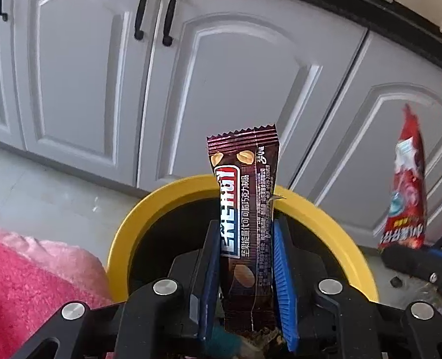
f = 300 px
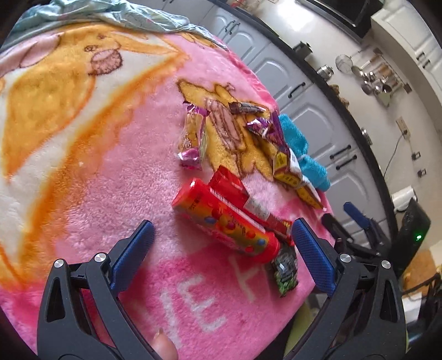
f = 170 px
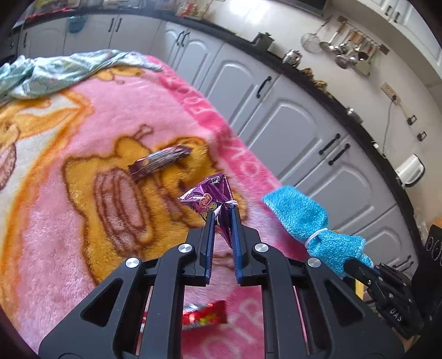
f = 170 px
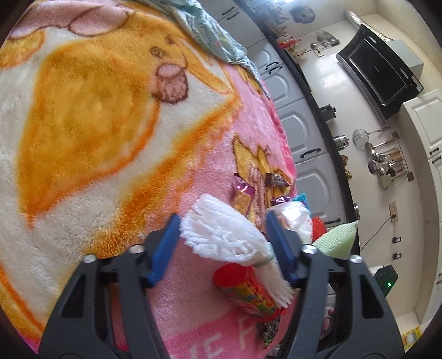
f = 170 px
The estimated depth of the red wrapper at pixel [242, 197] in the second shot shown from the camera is 15 cm.
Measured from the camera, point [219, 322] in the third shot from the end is 10 cm away.
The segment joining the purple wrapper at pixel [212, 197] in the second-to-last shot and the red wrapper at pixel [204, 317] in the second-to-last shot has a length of 11 cm.
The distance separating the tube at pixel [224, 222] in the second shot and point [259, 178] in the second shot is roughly 11 cm.
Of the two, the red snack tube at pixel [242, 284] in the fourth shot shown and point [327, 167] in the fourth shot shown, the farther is point [327, 167] in the fourth shot shown.
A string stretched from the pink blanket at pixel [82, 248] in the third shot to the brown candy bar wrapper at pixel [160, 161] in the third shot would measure 13 cm.
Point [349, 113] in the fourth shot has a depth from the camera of 113 cm.
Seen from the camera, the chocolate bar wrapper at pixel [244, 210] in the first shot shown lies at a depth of 11 cm.
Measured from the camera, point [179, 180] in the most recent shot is 14 cm away.
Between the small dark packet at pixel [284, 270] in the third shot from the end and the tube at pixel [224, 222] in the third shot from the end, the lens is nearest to the tube.
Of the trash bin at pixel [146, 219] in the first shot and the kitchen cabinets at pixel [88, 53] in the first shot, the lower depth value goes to the trash bin.
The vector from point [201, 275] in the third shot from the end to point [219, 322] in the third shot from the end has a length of 5 cm.
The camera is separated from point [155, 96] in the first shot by 63 cm.
